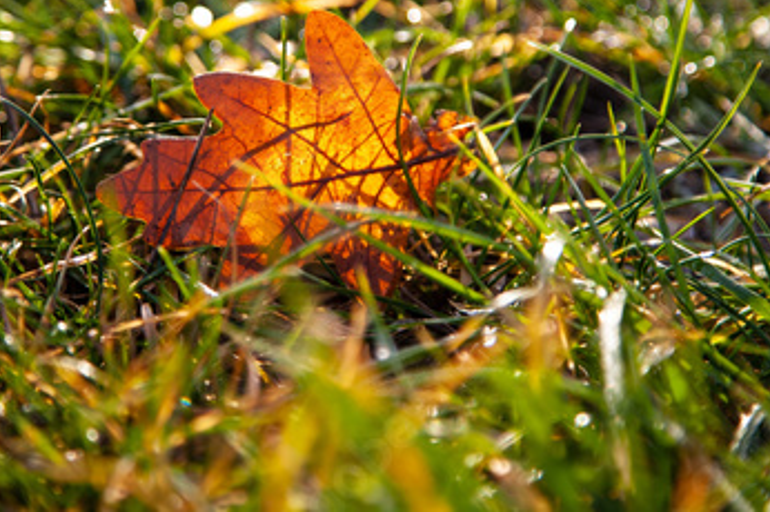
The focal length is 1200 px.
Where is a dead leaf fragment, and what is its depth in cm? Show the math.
Pixel: (294, 159)
Endpoints: (99, 199), (472, 123)
Apparent size = √((472 - 99)² + (199 - 123)²) = 381 px
Actual size ≈ 8.5 cm
Distance = focal length × actual size / apparent size = 1200 × 8.5 / 381 = 26.8 cm
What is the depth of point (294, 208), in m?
0.267
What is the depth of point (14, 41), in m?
0.343
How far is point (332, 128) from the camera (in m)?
0.270
